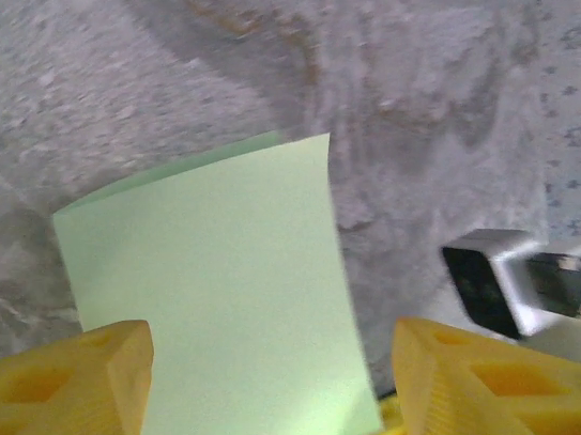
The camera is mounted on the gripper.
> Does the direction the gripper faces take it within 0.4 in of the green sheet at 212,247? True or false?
false
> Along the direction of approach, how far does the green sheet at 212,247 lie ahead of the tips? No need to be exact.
roughly 5 cm
